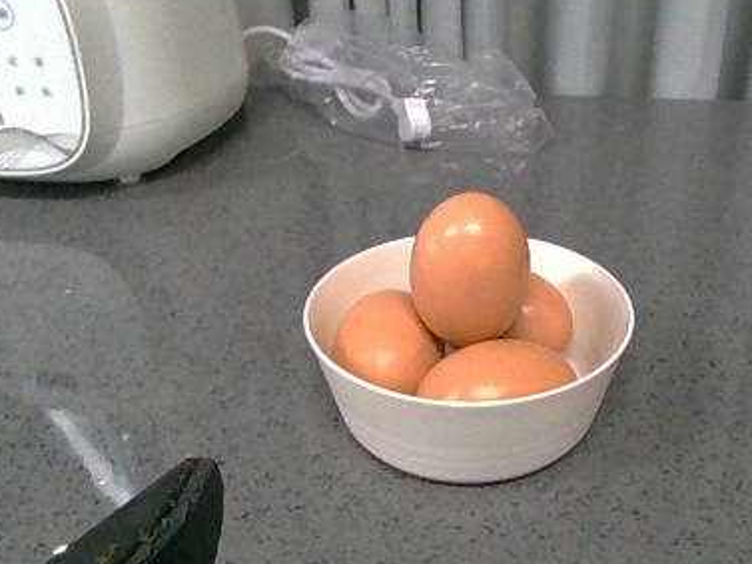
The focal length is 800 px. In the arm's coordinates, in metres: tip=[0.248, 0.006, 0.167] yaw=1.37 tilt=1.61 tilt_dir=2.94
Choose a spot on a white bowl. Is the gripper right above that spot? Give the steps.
White bowl: at (465, 427)
Going straight down, the gripper lands: below the picture
Offset right in the picture: about -0.011 m
Offset up in the picture: about 0.122 m
Picture right, in the arm's axes = (cos(yaw), sin(yaw)) = (cos(1.37), sin(1.37)) = (0.199, 0.980)
Picture up, in the arm's axes = (-sin(yaw), cos(yaw)) = (-0.980, 0.199)
Move = offset right * picture right + offset up * picture up = -0.011 * (0.199, 0.980) + 0.122 * (-0.980, 0.199) = (-0.122, 0.013) m
Target = tip + move = (0.248, 0.006) + (-0.122, 0.013) = (0.126, 0.019) m
Length of the move = sqrt((-0.122)^2 + 0.013^2) = 0.123 m
Lined up (within 0.02 m)? 0.123 >= 0.02, so no
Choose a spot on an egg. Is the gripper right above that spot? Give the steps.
Egg: at (469, 268)
Going straight down, the gripper lands: below the picture
Offset right in the picture: about -0.009 m
Offset up in the picture: about 0.163 m
Picture right, in the arm's axes = (cos(yaw), sin(yaw)) = (cos(1.37), sin(1.37)) = (0.199, 0.980)
Picture up, in the arm's axes = (-sin(yaw), cos(yaw)) = (-0.980, 0.199)
Move = offset right * picture right + offset up * picture up = -0.009 * (0.199, 0.980) + 0.163 * (-0.980, 0.199) = (-0.162, 0.024) m
Target = tip + move = (0.248, 0.006) + (-0.162, 0.024) = (0.086, 0.030) m
Length of the move = sqrt((-0.162)^2 + 0.024^2) = 0.164 m
Lined up (within 0.02 m)? 0.164 >= 0.02, so no
